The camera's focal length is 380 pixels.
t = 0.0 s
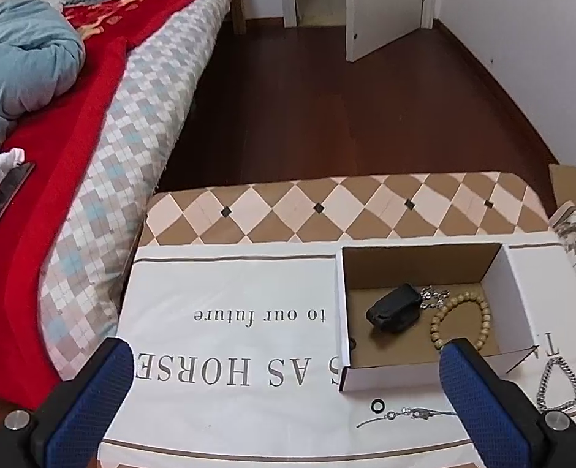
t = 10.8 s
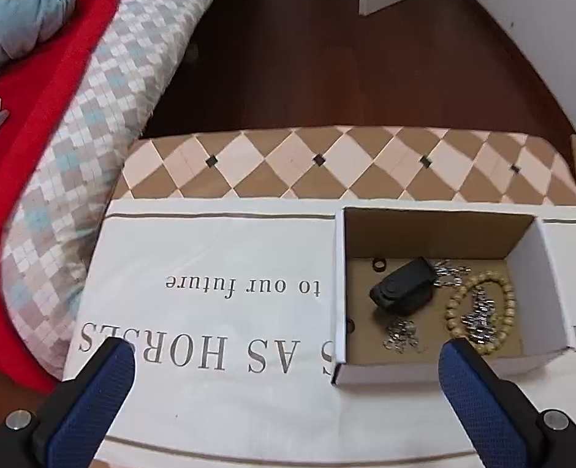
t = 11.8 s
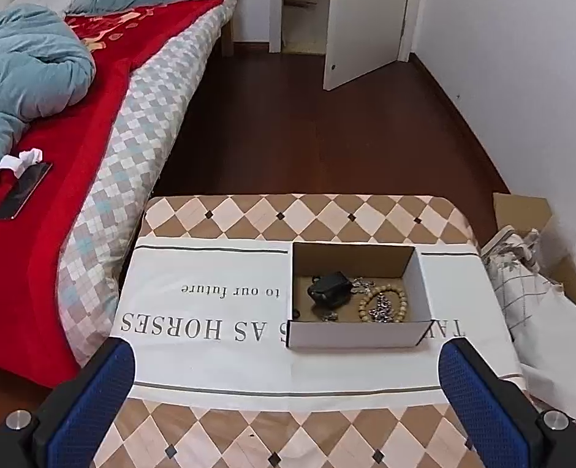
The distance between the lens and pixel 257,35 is 222.7 centimeters.
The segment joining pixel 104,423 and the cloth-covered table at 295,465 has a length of 36.5 centimeters.
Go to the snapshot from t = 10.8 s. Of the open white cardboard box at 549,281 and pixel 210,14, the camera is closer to the open white cardboard box at 549,281.
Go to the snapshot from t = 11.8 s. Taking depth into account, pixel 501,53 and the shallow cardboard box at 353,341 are 144.3 centimeters apart.
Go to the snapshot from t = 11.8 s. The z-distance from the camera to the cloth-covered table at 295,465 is 37.6 centimeters.
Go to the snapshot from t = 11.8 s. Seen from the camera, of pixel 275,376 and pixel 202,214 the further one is pixel 202,214.
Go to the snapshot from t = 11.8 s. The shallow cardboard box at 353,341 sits 46.4 centimeters from the camera.
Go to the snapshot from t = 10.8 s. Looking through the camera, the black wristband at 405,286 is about 27.0 centimeters away.
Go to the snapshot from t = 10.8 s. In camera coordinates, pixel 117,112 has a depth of 49.8 centimeters.
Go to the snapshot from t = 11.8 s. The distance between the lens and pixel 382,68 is 221.6 centimeters.
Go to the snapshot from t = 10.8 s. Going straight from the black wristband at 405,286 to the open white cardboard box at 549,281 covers 12.8 centimeters.
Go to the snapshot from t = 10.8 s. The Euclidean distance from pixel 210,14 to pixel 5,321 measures 176.2 centimeters.
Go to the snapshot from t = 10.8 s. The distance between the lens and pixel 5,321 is 33.7 centimeters.
